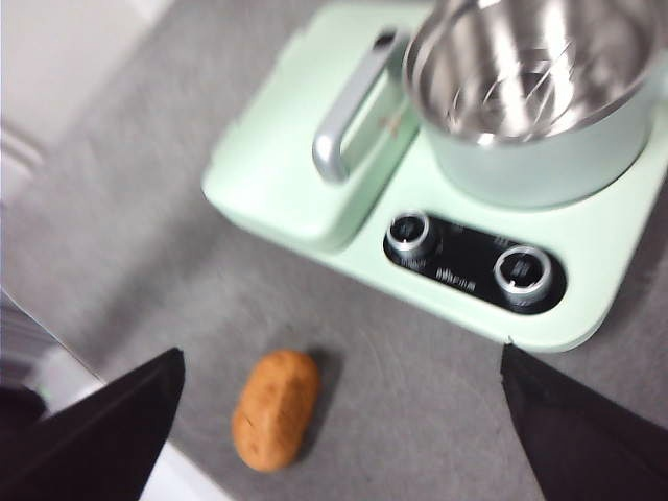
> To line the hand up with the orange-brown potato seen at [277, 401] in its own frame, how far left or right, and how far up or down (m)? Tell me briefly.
Move 0.050 meters left and 0.165 meters down.
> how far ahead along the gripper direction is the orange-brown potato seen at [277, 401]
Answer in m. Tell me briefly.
It's 0.187 meters.
